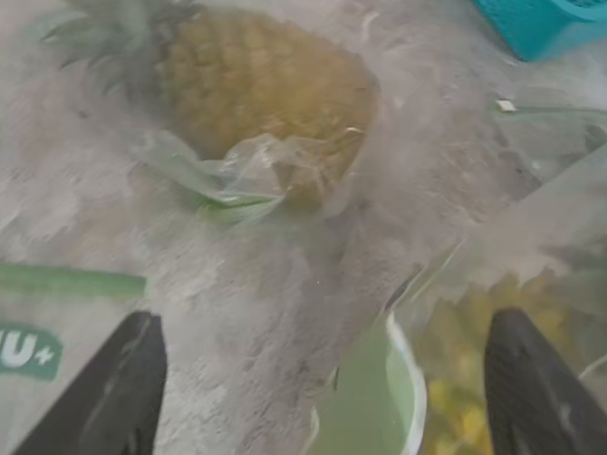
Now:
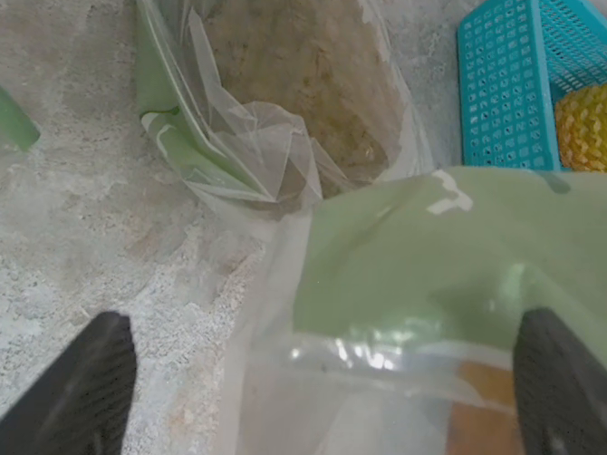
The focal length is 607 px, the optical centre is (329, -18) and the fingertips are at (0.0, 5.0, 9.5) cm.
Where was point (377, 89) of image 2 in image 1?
[319, 70]
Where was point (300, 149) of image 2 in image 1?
[278, 153]
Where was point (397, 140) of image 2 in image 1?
[357, 83]
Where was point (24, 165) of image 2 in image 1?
[148, 303]
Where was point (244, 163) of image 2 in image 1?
[251, 192]
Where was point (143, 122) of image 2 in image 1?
[207, 214]
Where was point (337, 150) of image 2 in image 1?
[315, 129]
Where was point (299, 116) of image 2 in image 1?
[267, 133]
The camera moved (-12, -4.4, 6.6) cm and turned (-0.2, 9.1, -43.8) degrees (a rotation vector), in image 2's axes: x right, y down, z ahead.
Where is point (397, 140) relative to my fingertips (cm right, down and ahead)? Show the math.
In image 1: (357, 83)
Lens distortion: small
Without the rotation = (357, 83) rotated by (0.2, -9.1, 43.8) degrees = (191, 38)
Shift in x = 191 - 397 = -206 px
Pixels from centre = 191 - 329 = -138 px
Depth = (focal length · move right - pixels from centre · move ahead) / shift = (607 · (-12) - (-138) · 6.6) / (-206) = (-7284 - (-910.8)) / (-206) = -6373.2 / (-206) = 30.9 cm
Right of the camera ≈ 3.5 cm
Down from the camera ≈ 7.5 cm
From the fingertips = (right, down, depth) - fingertips = (3.5, 7.5, 30.9) - (0.0, 5.0, 9.5) = (3.5, 2.5, 21.4) cm
Between the fingers? no
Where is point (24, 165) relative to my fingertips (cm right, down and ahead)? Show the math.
In image 1: (148, 303)
Lens distortion: small, but non-square pixels can throw off triangulation
Estimated depth ≈ 27.9 cm
Right of the camera ≈ -14.0 cm
Down from the camera ≈ 7.8 cm
From the fingertips = (right, down, depth) - fingertips = (-14.0, 7.8, 27.9) - (0.0, 5.0, 9.5) = (-14.0, 2.8, 18.4) cm
Between the fingers? no
